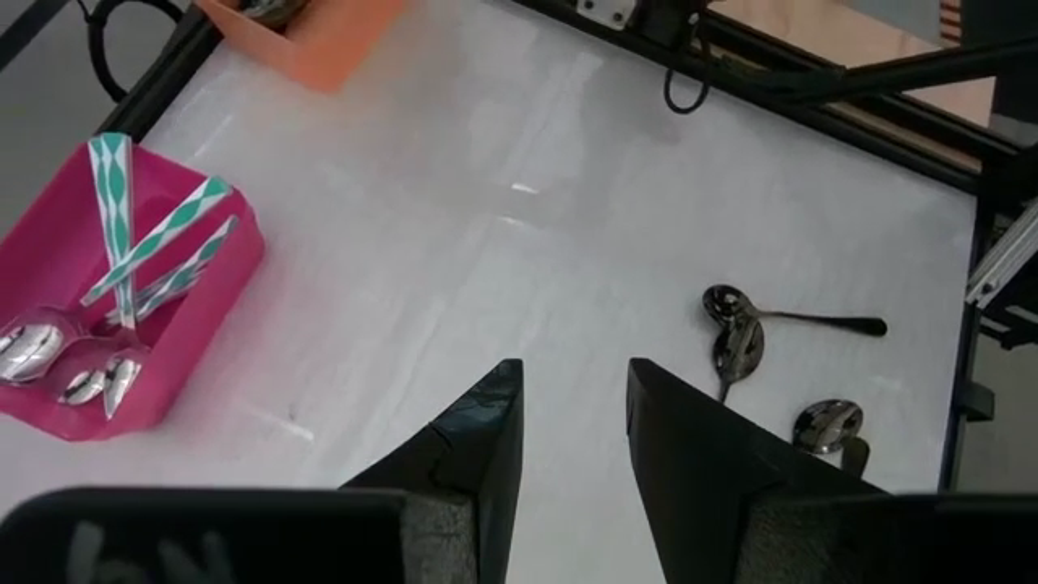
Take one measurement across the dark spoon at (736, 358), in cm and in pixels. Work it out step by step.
True span ≈ 3.7 cm
Opposite edges: (717, 339), (750, 372)
Span in the image = √((750 − 717)² + (372 − 339)²) = 47 px
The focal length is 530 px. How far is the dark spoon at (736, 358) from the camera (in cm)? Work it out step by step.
Distance from the camera = focal length × true span ÷ span in the image = 530 × 3.7 ÷ 47 = 41.7 cm
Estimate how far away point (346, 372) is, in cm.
40.1
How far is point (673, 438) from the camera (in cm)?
8.0
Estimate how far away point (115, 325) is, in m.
0.38
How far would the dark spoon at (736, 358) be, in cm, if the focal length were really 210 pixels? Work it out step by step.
Distance from the camera = focal length × true span ÷ span in the image = 210 × 3.7 ÷ 47 = 16.5 cm
